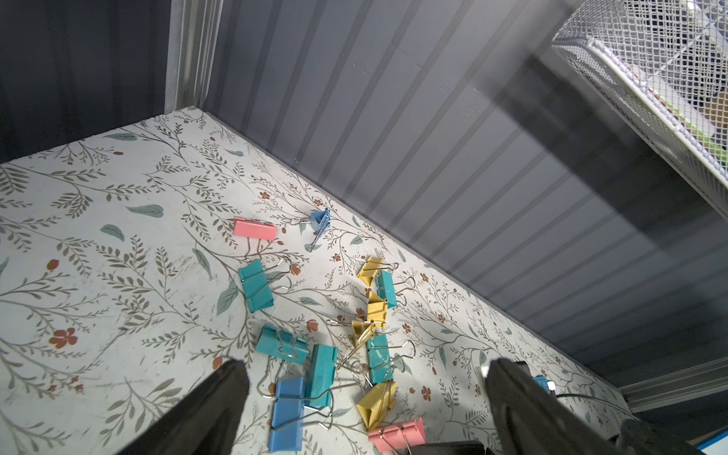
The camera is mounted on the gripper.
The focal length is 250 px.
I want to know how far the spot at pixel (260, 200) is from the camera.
38.2 cm or so.
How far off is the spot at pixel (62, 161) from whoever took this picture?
Roughly 26.7 cm from the viewpoint.
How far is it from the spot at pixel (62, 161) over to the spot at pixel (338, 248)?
My estimate is 32.5 cm.
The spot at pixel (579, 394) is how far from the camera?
It's roughly 51.1 cm from the lens.
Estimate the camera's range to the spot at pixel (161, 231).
Its depth is about 27.7 cm.
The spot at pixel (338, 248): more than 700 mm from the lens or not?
nope
